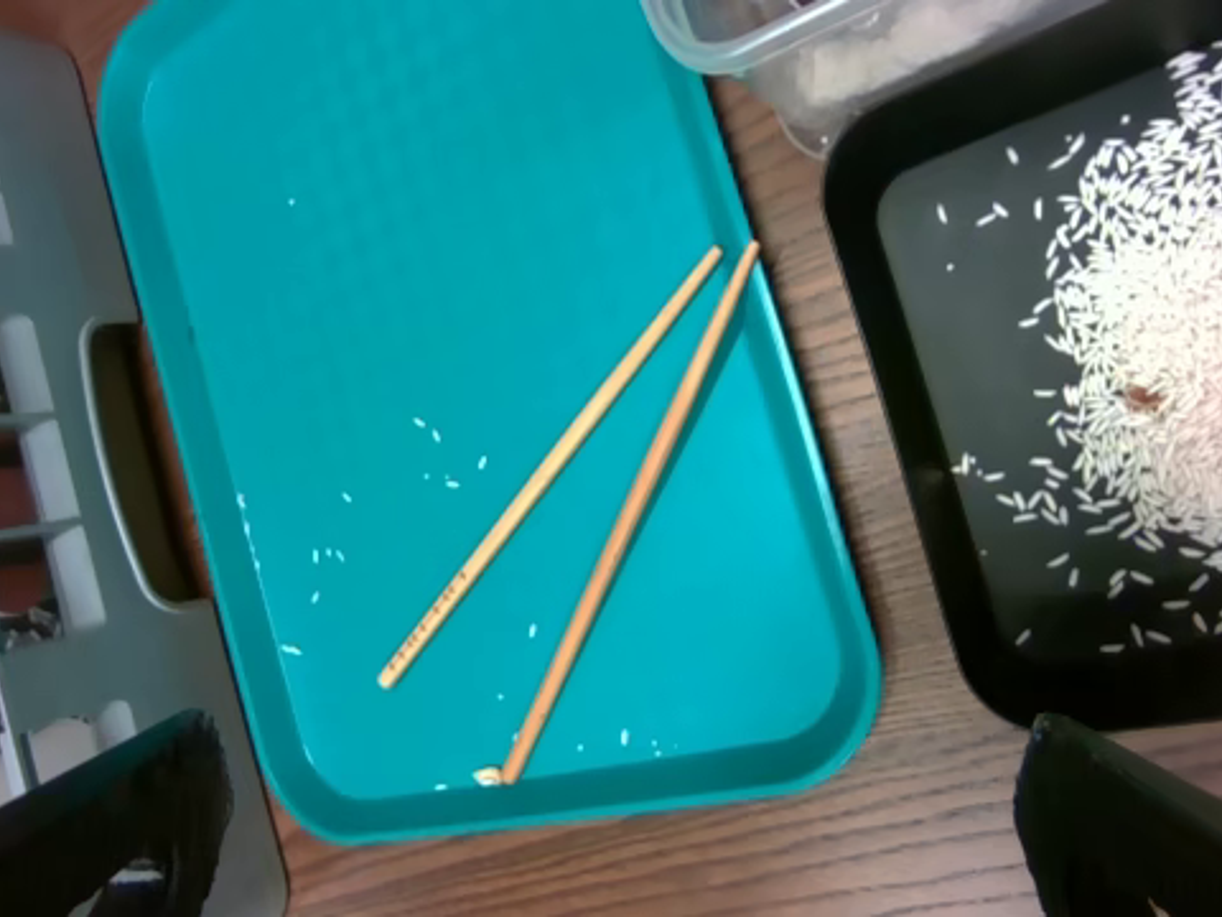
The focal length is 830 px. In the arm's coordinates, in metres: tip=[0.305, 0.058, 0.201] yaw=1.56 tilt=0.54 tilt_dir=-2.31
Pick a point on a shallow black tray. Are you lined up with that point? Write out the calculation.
Shallow black tray: at (961, 587)
Going straight down, the gripper lands at: (868, 515)
Error right in the image ≈ 0.031 m
Error up in the image ≈ -0.021 m
Image right, in the arm's axes = (cos(yaw), sin(yaw)) = (cos(1.56), sin(1.56)) = (0.011, 1.000)
Image up, in the arm's axes = (-sin(yaw), cos(yaw)) = (-1.000, 0.011)
Move = error right * image right + error up * image up = 0.031 * (0.011, 1.000) + (-0.021) * (-1.000, 0.011) = (0.021, 0.031) m
Goal = tip + move = (0.305, 0.058) + (0.021, 0.031) = (0.326, 0.089) m
Length of the move = sqrt(0.021^2 + 0.031^2) = 0.037 m
Lined up (within 0.02 m)? 0.037 >= 0.02, so no
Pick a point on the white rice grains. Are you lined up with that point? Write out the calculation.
White rice grains: at (1213, 383)
Going straight down, the gripper lands at: (868, 515)
Error right in the image ≈ 0.097 m
Error up in the image ≈ 0.045 m
Image right, in the arm's axes = (cos(yaw), sin(yaw)) = (cos(1.56), sin(1.56)) = (0.011, 1.000)
Image up, in the arm's axes = (-sin(yaw), cos(yaw)) = (-1.000, 0.011)
Move = error right * image right + error up * image up = 0.097 * (0.011, 1.000) + 0.045 * (-1.000, 0.011) = (-0.044, 0.097) m
Goal = tip + move = (0.305, 0.058) + (-0.044, 0.097) = (0.261, 0.155) m
Length of the move = sqrt((-0.044)^2 + 0.097^2) = 0.107 m
Lined up (within 0.02 m)? 0.107 >= 0.02, so no
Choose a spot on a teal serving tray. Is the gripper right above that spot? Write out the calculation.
Teal serving tray: at (375, 304)
Going straight down, the gripper lands at: (868, 515)
Error right in the image ≈ -0.214 m
Error up in the image ≈ 0.079 m
Image right, in the arm's axes = (cos(yaw), sin(yaw)) = (cos(1.56), sin(1.56)) = (0.011, 1.000)
Image up, in the arm's axes = (-sin(yaw), cos(yaw)) = (-1.000, 0.011)
Move = error right * image right + error up * image up = -0.214 * (0.011, 1.000) + 0.079 * (-1.000, 0.011) = (-0.081, -0.213) m
Goal = tip + move = (0.305, 0.058) + (-0.081, -0.213) = (0.224, -0.155) m
Length of the move = sqrt((-0.081)^2 + (-0.213)^2) = 0.228 m
Lined up (within 0.02 m)? 0.228 >= 0.02, so no
